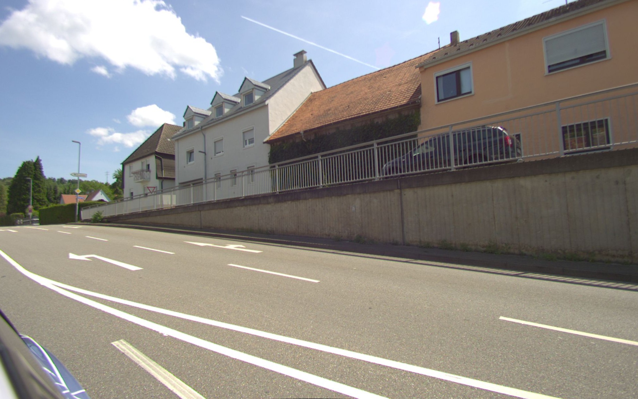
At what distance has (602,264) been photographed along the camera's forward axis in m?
6.68

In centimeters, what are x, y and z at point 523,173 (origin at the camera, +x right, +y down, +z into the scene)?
(498, -57, 789)

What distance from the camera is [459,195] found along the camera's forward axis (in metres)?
8.96

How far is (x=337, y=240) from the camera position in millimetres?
11471

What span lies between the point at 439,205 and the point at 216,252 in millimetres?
6779

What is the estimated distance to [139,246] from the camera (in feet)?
40.4

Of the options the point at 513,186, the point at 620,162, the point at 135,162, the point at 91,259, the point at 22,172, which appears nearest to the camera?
the point at 620,162

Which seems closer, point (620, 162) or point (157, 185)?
point (620, 162)

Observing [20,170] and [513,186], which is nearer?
[513,186]

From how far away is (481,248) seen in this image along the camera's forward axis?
338 inches

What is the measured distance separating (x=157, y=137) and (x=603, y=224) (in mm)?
40710

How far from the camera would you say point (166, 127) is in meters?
40.4

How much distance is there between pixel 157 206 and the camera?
21888 mm

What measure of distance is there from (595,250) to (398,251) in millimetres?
4206

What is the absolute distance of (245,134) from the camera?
2618 cm

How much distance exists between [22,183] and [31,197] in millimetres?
3187

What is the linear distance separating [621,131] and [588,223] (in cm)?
788

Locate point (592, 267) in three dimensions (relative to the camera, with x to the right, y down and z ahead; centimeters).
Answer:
(546, 131, 649)

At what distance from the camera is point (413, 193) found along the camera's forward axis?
32.3 feet

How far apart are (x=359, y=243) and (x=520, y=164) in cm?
506

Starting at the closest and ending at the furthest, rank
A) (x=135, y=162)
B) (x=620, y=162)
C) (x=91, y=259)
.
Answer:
(x=620, y=162)
(x=91, y=259)
(x=135, y=162)

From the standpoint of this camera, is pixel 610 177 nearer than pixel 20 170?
Yes

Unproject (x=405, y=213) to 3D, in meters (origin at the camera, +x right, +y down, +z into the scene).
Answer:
(2.75, 0.43, 9.99)
